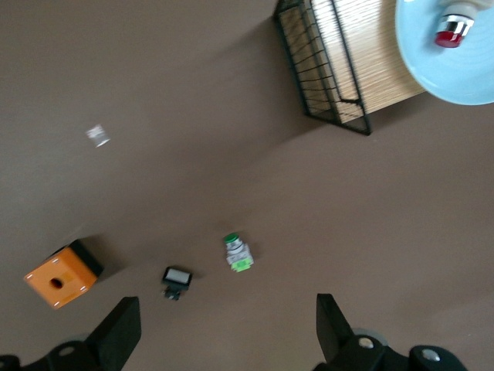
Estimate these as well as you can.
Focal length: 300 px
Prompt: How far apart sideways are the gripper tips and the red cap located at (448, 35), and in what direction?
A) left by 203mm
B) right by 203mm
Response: B

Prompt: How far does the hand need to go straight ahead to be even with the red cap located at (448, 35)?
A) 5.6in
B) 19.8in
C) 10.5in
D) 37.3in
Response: A

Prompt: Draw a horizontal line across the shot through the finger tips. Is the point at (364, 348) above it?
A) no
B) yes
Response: A

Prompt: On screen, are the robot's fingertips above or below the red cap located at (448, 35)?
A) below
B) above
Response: A

